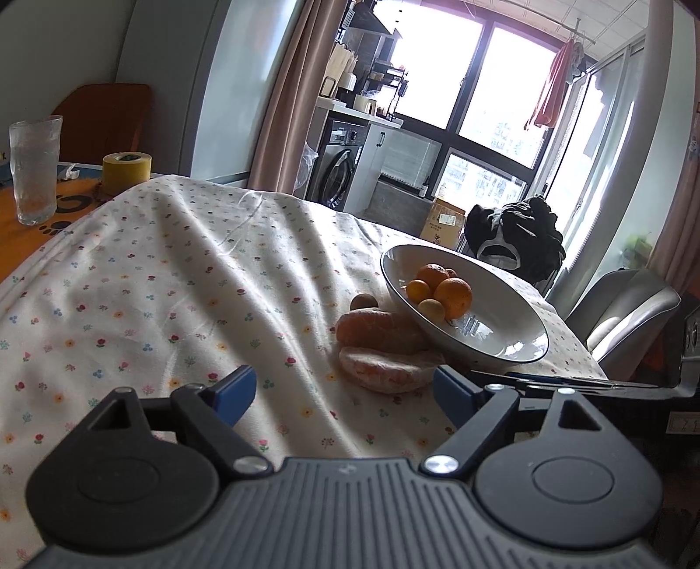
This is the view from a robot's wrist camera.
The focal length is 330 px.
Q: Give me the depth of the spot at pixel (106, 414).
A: About 7.0 cm from the camera.
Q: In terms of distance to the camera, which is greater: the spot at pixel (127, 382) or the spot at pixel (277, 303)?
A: The more distant is the spot at pixel (277, 303).
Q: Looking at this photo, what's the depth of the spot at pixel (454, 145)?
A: Around 249.8 cm.
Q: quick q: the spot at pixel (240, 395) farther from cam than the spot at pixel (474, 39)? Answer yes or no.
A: No.
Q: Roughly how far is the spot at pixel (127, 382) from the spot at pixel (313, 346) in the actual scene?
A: About 14.0 cm apart.
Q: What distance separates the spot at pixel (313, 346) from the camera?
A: I'd estimate 24.6 cm.
